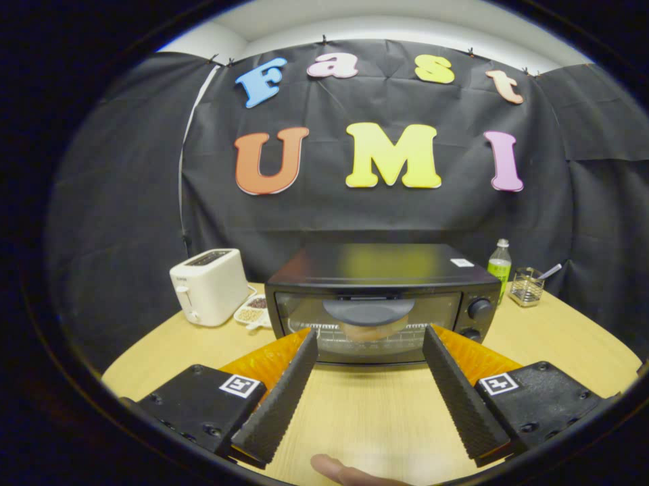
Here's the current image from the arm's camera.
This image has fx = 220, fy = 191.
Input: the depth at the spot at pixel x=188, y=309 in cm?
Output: 44.6 cm
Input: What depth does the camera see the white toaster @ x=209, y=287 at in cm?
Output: 46.3 cm
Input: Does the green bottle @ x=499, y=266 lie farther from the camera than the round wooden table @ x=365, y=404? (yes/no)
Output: Yes
